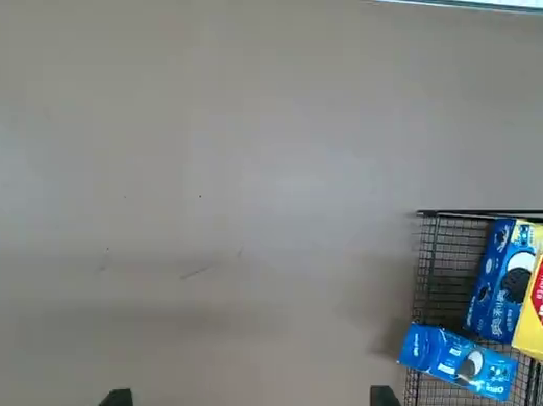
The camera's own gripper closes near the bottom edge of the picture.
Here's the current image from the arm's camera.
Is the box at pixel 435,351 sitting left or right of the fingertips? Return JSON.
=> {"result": "right"}
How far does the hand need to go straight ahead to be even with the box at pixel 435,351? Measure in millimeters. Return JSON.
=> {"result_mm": 334}
